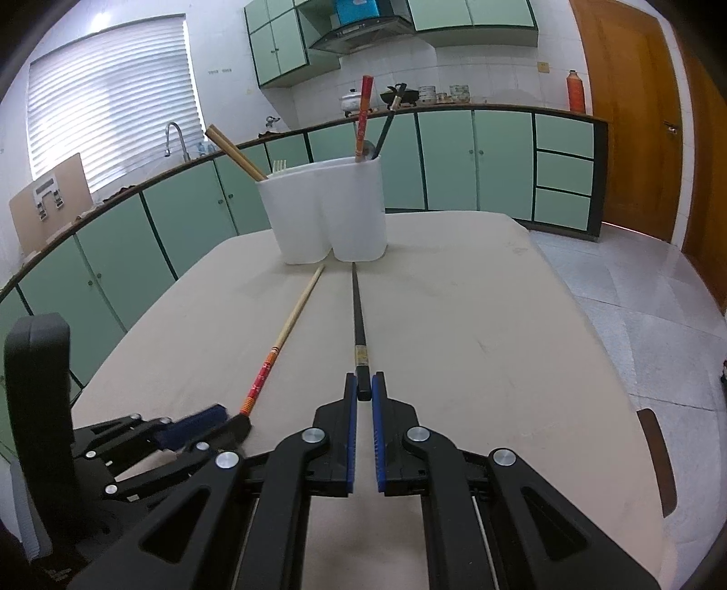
what depth is the spot at column 330, row 287 at
29.9 cm
The spot at column 323, row 546 is how far from the spot at column 400, row 267?
27.1 cm
distance the spot at column 330, row 287 and the spot at column 330, row 303
3.2 cm
Camera-wise, the spot at column 242, row 223 or the spot at column 330, row 303, which is closer?
The spot at column 330, row 303
What's the camera depth reading for the spot at column 326, row 263?
34.6 cm
camera to the spot at column 323, row 546 distance pls
10.1 cm
